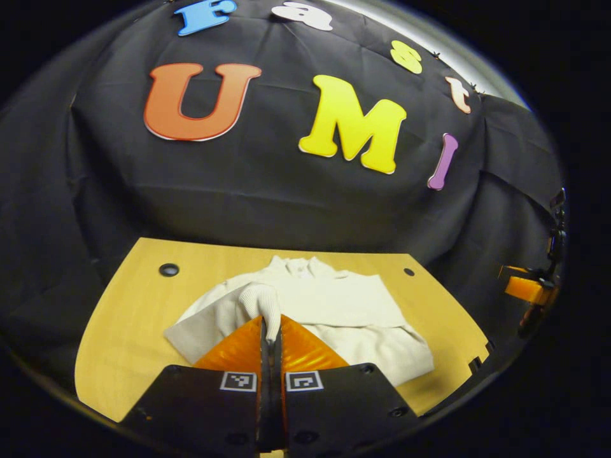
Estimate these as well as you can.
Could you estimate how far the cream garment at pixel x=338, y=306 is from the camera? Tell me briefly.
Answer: Estimated at 45.2 cm.
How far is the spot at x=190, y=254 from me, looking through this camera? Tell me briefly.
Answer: I'd say 49.5 cm.
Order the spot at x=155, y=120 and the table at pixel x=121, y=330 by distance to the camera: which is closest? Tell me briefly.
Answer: It's the table at pixel x=121, y=330.
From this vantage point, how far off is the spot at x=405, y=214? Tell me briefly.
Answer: It's 76.1 cm away.
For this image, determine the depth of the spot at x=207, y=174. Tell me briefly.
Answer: I'd estimate 48.5 cm.
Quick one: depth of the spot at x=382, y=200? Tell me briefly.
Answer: About 68.7 cm.
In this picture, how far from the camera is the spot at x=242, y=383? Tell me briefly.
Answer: Roughly 5.6 cm.
